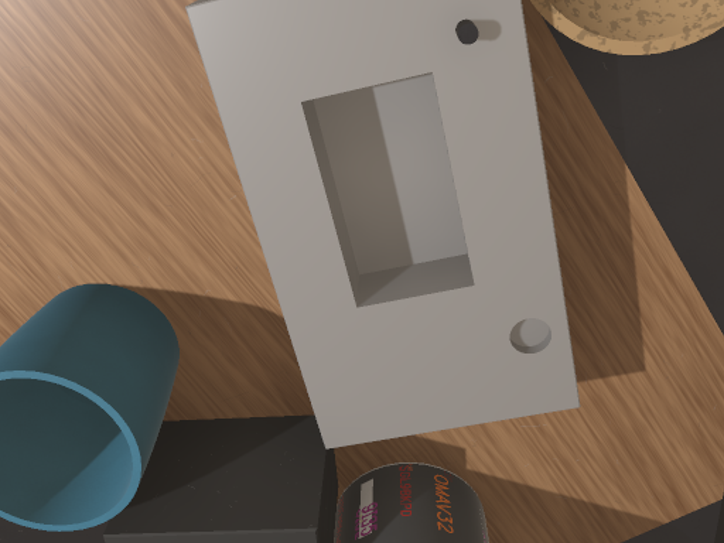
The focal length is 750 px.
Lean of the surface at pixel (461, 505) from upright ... 0°
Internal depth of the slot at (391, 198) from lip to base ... 0.027 metres
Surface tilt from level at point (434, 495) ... 90°
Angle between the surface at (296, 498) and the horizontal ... 90°
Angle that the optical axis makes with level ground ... 63°
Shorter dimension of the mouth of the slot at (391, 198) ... 0.045 metres
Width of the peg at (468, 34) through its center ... 0.006 metres
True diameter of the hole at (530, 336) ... 0.016 metres
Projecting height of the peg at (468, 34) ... 0.009 metres
